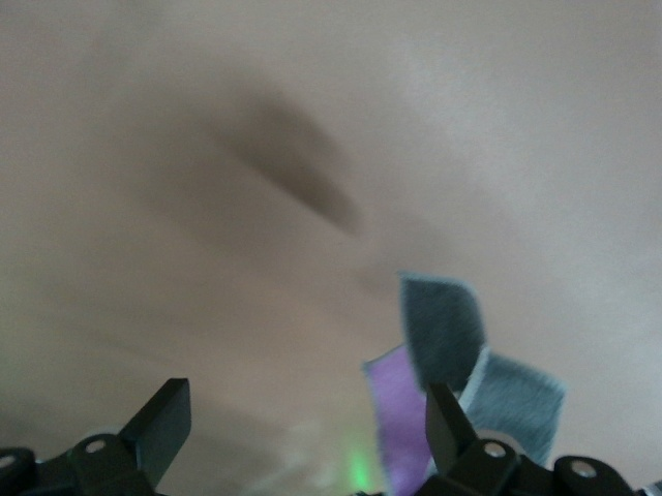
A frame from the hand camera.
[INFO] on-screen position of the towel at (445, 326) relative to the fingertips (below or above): above
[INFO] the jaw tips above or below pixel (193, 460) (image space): above
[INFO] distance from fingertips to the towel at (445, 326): 5.7 inches
